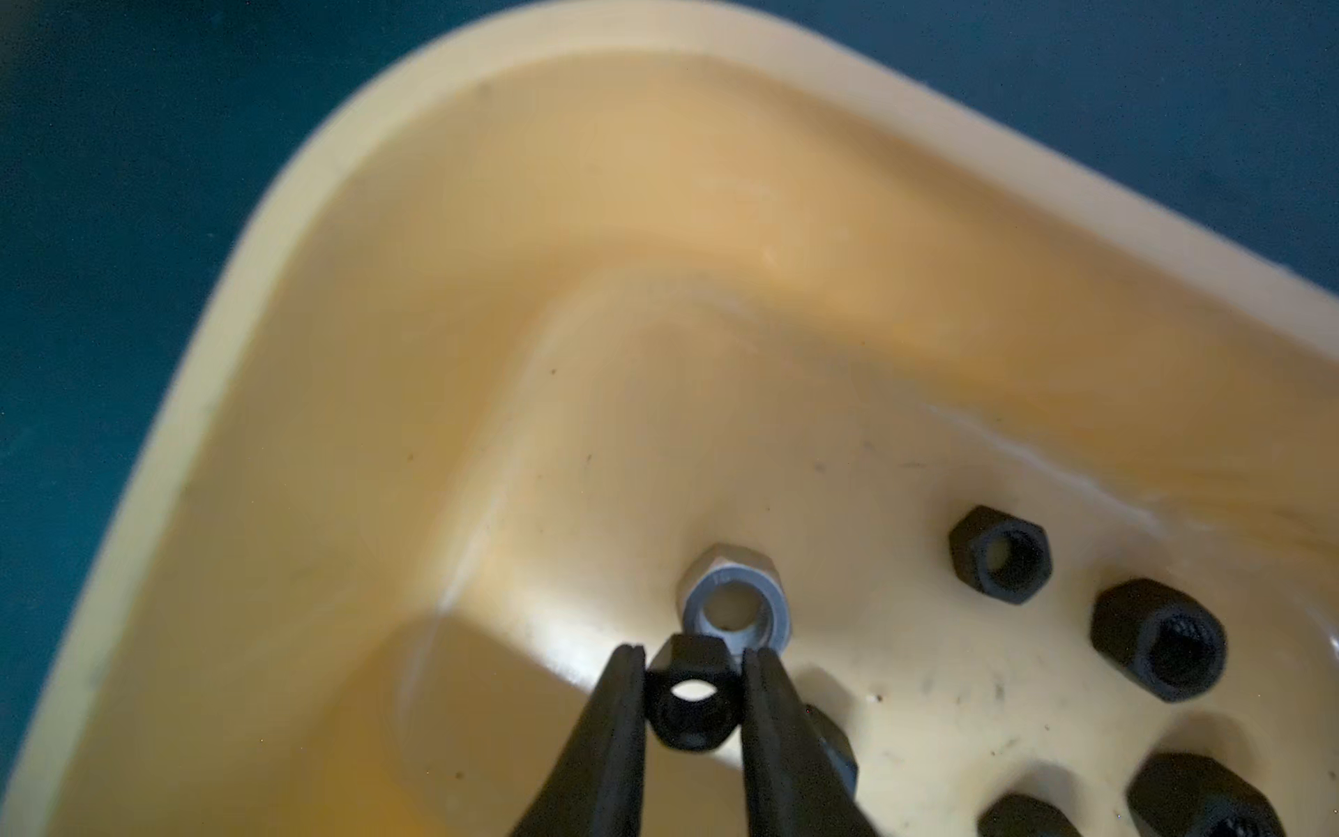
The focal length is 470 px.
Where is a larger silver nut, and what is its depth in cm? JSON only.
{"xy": [732, 573], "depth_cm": 10.9}
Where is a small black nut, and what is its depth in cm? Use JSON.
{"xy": [1155, 632], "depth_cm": 10.6}
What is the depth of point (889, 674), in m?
0.118
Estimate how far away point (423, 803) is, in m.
0.115
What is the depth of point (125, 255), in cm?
12.2
